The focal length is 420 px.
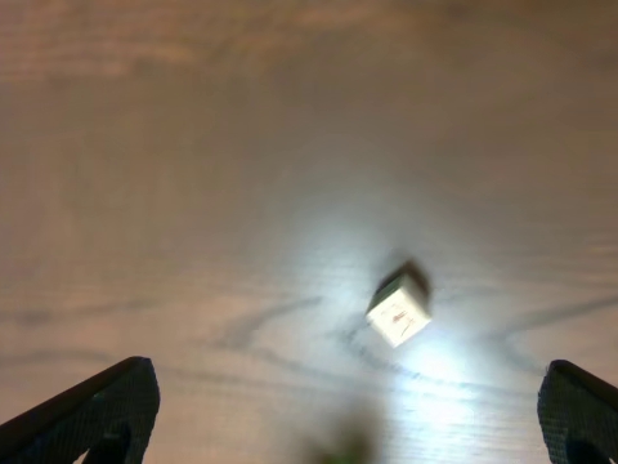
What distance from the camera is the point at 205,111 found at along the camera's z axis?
12.16 inches

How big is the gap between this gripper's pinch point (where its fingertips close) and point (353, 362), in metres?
0.24

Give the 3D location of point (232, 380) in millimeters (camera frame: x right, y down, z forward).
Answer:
(-65, 127, 364)

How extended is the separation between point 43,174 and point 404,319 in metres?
0.31

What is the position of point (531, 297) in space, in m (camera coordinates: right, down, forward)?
(0.154, 0.045, 0.276)

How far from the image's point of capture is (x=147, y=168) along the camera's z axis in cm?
33.3

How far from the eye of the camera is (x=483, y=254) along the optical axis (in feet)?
0.91

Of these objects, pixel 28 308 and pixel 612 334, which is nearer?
pixel 612 334

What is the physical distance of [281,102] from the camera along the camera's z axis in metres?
0.29

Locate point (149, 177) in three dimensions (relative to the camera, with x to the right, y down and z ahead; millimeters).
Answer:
(-122, -42, 335)

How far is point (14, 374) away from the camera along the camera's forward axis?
1.418 feet

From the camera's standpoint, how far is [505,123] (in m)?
0.26

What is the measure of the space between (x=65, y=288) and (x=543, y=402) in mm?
400

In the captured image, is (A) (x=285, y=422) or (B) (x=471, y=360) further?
(A) (x=285, y=422)

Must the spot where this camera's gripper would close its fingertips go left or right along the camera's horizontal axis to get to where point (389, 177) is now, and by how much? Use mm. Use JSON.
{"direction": "right", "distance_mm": 48}

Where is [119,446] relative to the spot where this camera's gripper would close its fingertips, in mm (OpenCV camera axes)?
(-45, 9, -8)

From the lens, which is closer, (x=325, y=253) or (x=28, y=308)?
(x=325, y=253)

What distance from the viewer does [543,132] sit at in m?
0.25

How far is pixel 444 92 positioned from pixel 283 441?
311mm

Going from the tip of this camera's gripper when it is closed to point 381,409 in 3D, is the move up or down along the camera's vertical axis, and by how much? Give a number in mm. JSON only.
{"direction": "down", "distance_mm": 108}

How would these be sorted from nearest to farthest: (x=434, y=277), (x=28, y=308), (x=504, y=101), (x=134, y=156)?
1. (x=504, y=101)
2. (x=434, y=277)
3. (x=134, y=156)
4. (x=28, y=308)

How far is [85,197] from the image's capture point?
356mm

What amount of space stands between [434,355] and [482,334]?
0.04 meters

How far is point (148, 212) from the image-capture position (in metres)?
0.34

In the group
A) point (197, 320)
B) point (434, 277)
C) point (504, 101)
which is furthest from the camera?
point (197, 320)

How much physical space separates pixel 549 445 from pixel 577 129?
222 mm

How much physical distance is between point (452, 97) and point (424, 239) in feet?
0.31
